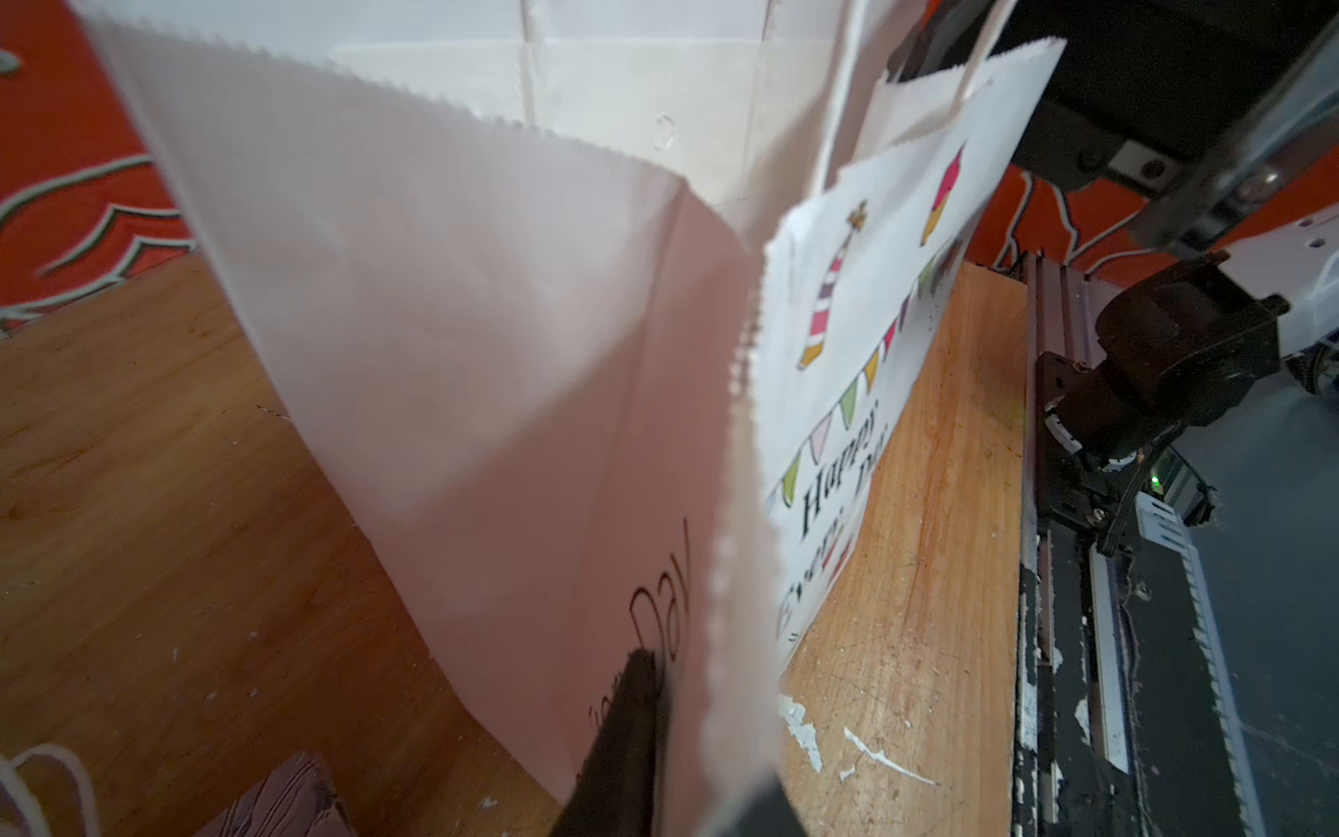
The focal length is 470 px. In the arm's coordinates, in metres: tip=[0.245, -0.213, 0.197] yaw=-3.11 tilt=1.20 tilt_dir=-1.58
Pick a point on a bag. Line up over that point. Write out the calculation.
Bag: at (583, 321)
Where the gripper would land: (639, 775)
Offset right in the image: about -0.021 m
Offset up in the image: about 0.035 m
Image right, in the arm's axes = (cos(yaw), sin(yaw)) = (cos(-3.11), sin(-3.11)) = (-1.000, -0.032)
Image up, in the arm's axes = (-sin(yaw), cos(yaw)) = (0.032, -1.000)
Move = offset right * image right + offset up * image up = -0.021 * (-1.000, -0.032) + 0.035 * (0.032, -1.000) = (0.022, -0.034) m
Goal = tip + move = (0.245, -0.213) + (0.022, -0.034) = (0.267, -0.247) m
Distance to move = sqrt(0.022^2 + (-0.034)^2) = 0.040 m
Already lined up (within 0.02 m)? 0.040 >= 0.02, so no
